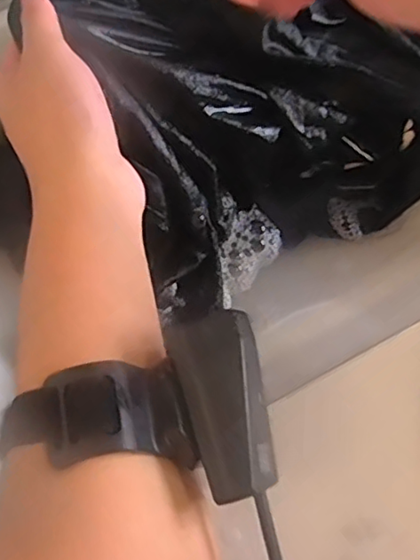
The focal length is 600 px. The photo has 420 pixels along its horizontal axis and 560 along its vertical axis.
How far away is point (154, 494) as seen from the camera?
0.228m

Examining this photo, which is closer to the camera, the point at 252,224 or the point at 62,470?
the point at 62,470

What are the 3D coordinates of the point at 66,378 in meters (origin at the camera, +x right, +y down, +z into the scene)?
(-0.056, 0.038, 0.233)

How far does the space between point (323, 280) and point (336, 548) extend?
0.584 ft

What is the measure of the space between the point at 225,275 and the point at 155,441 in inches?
7.14

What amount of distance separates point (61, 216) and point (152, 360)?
0.251 feet

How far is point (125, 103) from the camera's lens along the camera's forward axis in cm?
33.4

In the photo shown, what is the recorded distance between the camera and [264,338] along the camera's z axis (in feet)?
1.246

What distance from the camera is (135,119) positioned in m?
0.338

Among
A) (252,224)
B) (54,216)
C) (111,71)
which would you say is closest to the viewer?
(54,216)

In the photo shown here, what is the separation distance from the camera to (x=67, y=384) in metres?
0.232

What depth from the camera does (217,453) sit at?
23.2 centimetres

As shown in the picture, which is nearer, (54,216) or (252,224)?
(54,216)

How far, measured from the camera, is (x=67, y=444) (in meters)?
0.223

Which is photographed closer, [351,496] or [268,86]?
[351,496]

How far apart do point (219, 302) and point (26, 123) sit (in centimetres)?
17.0

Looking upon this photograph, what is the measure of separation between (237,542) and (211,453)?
2.66 inches

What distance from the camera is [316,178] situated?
0.438 m

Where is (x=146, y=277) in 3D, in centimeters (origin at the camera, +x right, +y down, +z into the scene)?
(-3.2, -0.2, 29.2)

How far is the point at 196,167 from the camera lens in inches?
15.57

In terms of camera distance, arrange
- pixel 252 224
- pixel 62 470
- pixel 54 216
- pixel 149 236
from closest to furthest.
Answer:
1. pixel 62 470
2. pixel 54 216
3. pixel 149 236
4. pixel 252 224

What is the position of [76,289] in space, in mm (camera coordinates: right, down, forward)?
(-57, 4, 252)

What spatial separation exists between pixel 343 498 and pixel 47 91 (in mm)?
240
